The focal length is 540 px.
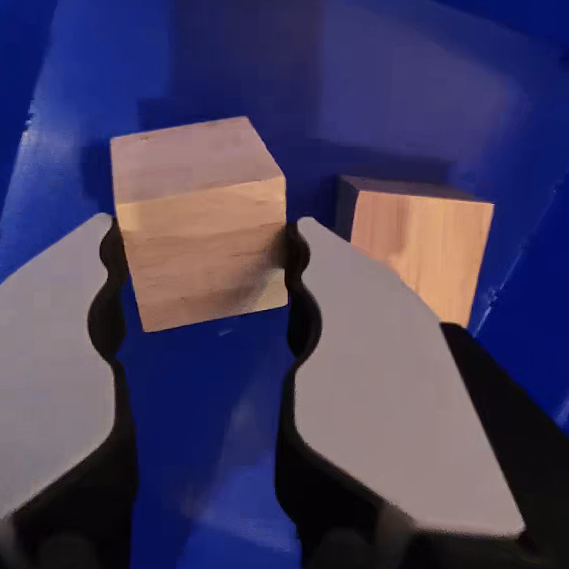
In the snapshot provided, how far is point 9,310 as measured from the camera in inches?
3.56

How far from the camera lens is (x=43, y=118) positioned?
17.9cm

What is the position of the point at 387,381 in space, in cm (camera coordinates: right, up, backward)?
(1.4, -1.4, -8.6)

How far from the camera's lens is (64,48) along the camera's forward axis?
17.2 cm

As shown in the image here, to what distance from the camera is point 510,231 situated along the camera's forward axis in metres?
0.206

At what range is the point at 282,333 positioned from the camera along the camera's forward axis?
0.699 feet

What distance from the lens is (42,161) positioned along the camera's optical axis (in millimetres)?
183

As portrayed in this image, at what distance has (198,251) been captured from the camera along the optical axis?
12.5 centimetres

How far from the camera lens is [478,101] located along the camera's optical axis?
190 mm

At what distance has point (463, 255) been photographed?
0.532 feet
